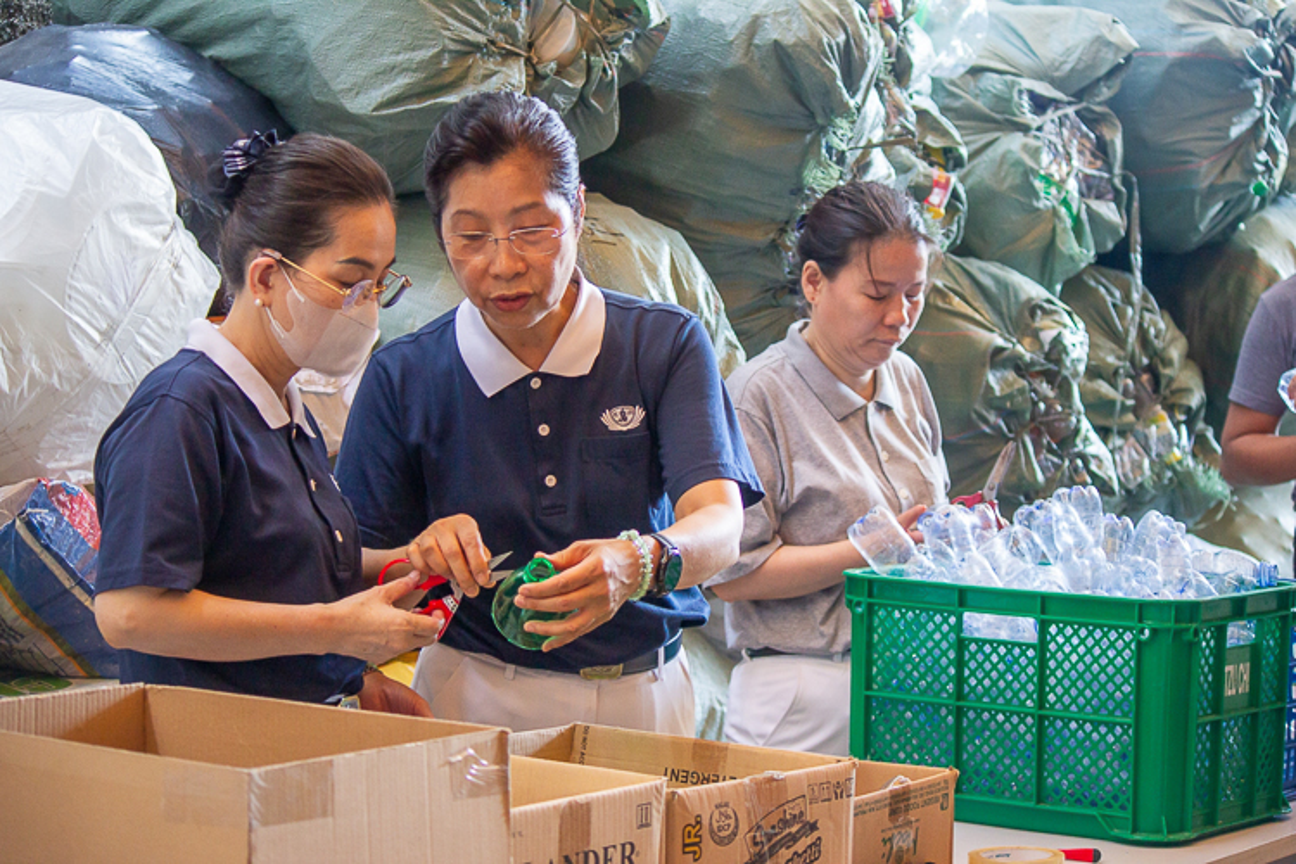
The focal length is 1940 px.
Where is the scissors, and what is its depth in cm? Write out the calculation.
Pixel: (441, 591)
Opposite edges: (401, 600), (508, 572)
Size in pixels = √((508 - 401)² + (600 - 572)²) = 111 px
True size ≈ 14.7 cm
Distance = focal length · true size / size in pixels = 1940 · 14.7 / 111 = 256.9 cm
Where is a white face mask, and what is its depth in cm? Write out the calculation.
Pixel: (327, 334)
Opposite edges: (270, 324), (375, 341)
Size in pixels = √((375 - 270)² + (341 - 324)²) = 106 px
True size ≈ 14.3 cm
Distance = focal length · true size / size in pixels = 1940 · 14.3 / 106 = 261.7 cm
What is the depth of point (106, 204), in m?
3.17
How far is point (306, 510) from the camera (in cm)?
255.7
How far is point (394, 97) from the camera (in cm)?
361.3
